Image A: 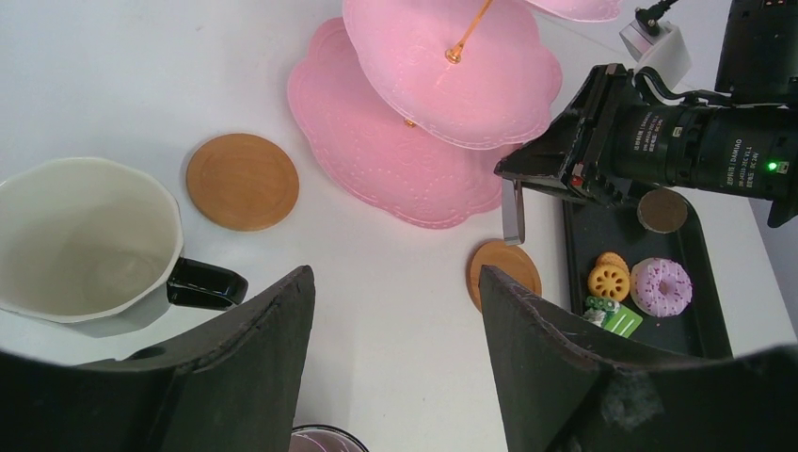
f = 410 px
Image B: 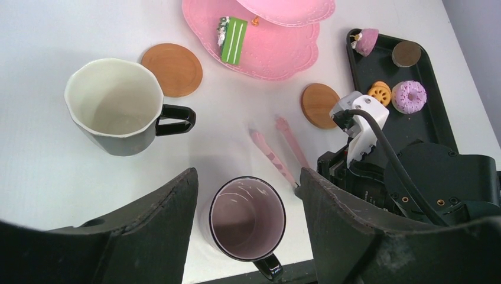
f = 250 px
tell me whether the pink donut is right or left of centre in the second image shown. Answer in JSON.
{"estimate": "right"}
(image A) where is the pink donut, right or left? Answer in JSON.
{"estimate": "right"}
